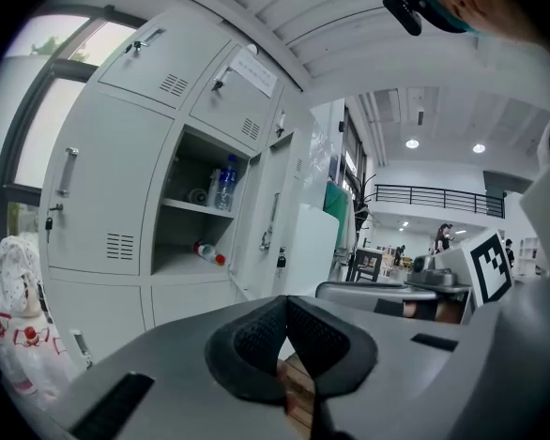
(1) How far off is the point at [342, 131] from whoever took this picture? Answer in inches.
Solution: 84.3 in
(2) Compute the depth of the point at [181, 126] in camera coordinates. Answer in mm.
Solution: 317 mm
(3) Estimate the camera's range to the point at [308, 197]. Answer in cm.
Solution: 92.9 cm
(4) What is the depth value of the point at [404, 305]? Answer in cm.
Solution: 7.2 cm
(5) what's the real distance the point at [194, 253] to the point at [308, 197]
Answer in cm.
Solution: 74.2 cm
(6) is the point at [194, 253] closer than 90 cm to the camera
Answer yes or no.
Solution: yes
